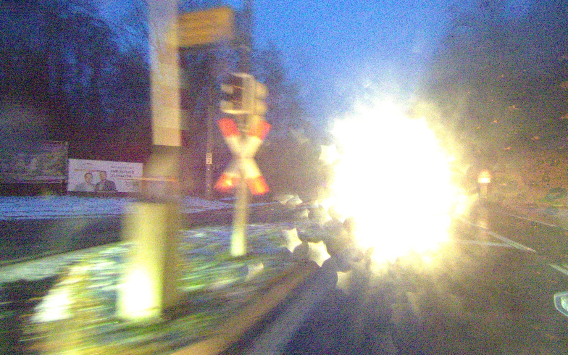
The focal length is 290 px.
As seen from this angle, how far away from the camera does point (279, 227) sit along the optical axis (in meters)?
7.83

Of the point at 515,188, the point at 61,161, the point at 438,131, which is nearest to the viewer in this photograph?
the point at 61,161

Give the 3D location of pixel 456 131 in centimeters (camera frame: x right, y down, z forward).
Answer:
(1997, -540, 3414)

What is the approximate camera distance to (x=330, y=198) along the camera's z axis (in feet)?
73.9

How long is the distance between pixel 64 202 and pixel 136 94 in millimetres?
12860

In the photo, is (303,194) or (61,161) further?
(303,194)

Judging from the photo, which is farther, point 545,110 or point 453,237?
point 545,110

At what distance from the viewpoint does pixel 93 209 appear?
11.0 meters

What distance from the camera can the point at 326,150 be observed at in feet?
143

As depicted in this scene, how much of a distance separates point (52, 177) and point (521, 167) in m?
37.2

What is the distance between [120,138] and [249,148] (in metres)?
21.7

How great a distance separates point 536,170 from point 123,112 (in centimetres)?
3592

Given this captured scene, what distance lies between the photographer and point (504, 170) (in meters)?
29.4

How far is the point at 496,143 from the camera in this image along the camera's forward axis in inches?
1212

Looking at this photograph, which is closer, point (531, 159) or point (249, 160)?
point (249, 160)

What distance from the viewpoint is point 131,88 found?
275 cm

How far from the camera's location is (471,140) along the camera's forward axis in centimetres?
3329

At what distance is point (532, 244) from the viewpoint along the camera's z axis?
7357 millimetres

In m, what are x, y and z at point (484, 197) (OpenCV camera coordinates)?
(18.95, 1.61, 27.80)

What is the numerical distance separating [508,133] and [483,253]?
10936 mm

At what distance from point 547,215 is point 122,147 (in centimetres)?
2539

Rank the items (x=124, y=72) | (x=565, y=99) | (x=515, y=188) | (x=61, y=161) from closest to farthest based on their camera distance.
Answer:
(x=124, y=72) → (x=61, y=161) → (x=565, y=99) → (x=515, y=188)

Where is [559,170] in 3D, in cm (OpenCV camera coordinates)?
(2225, -69, 2372)
